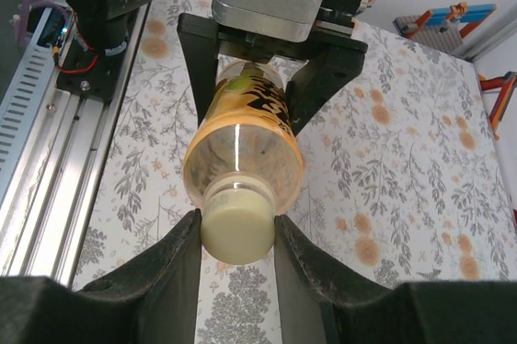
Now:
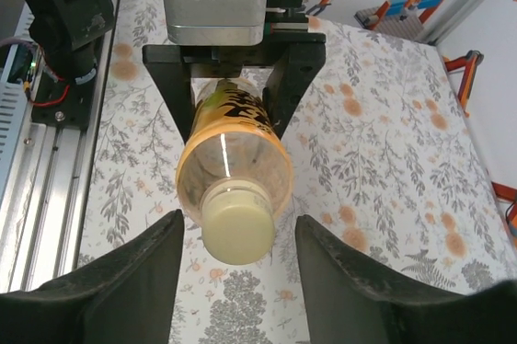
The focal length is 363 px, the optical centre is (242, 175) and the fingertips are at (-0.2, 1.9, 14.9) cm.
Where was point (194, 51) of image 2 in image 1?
[231, 30]
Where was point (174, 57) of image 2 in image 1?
[209, 32]
